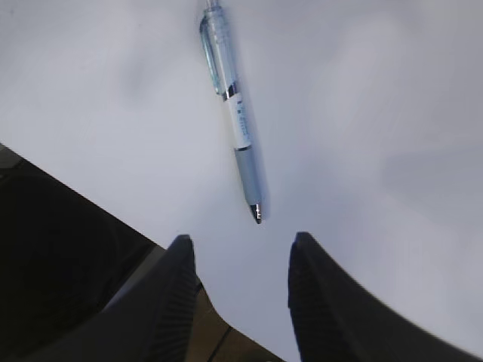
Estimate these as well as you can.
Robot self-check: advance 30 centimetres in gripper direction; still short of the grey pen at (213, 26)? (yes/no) No.
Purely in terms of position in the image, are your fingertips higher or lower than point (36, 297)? Higher.
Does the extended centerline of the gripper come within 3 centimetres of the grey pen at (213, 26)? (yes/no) No.
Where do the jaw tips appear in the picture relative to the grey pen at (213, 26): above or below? Below.
